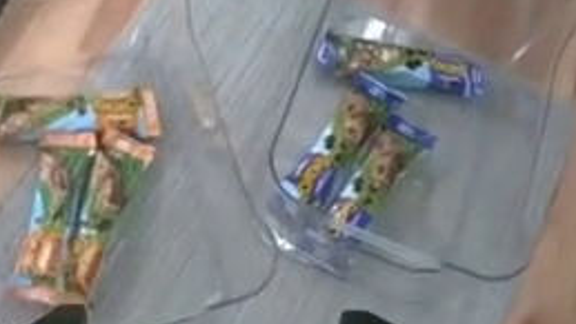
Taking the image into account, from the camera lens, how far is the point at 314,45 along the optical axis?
0.622m

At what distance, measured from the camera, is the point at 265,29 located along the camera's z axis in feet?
2.029

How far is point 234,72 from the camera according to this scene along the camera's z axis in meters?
0.593

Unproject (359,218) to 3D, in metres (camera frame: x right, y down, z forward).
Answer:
(0.051, 0.043, 0.558)

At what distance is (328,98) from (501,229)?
167mm

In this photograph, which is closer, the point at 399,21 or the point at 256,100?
the point at 256,100

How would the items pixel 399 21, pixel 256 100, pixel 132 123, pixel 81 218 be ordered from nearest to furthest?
pixel 81 218 → pixel 132 123 → pixel 256 100 → pixel 399 21

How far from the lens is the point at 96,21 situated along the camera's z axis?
1.915ft

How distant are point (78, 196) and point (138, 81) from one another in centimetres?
12.1

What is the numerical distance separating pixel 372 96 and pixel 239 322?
0.223 meters

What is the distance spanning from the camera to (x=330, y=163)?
0.572 m

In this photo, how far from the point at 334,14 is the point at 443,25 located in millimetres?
96

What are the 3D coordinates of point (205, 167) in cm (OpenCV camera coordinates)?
(-6.3, 0.4, 54.8)

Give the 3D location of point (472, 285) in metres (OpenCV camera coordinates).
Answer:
(0.134, 0.092, 0.558)

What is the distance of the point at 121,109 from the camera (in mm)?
530

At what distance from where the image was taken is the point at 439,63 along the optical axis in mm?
639

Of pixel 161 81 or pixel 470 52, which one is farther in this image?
pixel 470 52

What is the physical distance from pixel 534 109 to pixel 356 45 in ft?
0.514

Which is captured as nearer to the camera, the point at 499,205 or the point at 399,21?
the point at 499,205

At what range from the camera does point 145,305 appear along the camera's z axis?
1.602 ft

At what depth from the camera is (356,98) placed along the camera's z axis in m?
0.604

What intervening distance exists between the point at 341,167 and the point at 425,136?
0.257ft

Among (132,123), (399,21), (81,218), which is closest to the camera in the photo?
(81,218)
